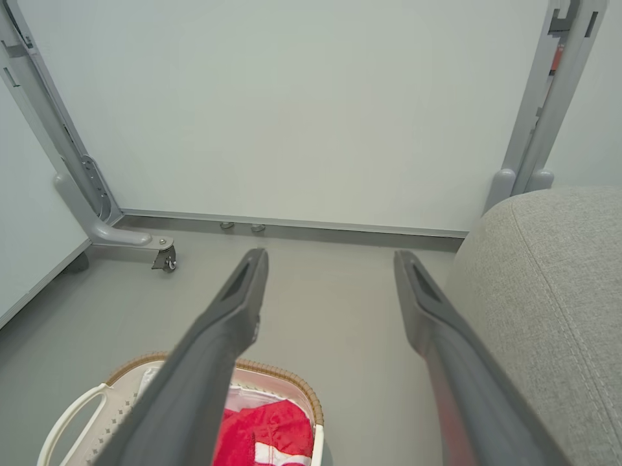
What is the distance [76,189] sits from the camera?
0.71 metres

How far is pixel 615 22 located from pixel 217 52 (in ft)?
2.13

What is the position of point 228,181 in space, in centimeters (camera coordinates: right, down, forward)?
(-19.7, -12.2, 76.0)

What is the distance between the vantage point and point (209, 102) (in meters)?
0.65

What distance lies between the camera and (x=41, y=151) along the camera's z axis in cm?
65.3

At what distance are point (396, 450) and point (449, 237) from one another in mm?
456

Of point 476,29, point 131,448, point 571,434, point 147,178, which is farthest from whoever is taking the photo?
point 147,178

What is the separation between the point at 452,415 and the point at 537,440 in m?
0.01

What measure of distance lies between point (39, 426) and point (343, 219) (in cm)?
68.4

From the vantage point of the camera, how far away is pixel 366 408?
1.654ft

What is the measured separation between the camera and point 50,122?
0.69m

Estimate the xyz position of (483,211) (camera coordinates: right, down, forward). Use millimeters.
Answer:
(366, -46, 667)

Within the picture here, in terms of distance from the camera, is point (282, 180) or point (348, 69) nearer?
point (348, 69)

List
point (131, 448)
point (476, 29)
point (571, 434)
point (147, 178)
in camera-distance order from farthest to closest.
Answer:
point (147, 178) > point (476, 29) > point (571, 434) > point (131, 448)

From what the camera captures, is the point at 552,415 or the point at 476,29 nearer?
the point at 552,415

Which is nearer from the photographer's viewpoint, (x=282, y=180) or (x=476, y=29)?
(x=476, y=29)

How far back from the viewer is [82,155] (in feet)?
2.59

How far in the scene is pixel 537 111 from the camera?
0.54m

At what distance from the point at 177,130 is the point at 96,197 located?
0.32 meters

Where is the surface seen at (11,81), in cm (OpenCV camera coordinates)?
(-56.8, -28.8, 58.7)

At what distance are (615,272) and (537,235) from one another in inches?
2.92

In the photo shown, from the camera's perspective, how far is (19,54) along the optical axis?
63.0 cm

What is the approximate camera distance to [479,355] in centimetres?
6.8
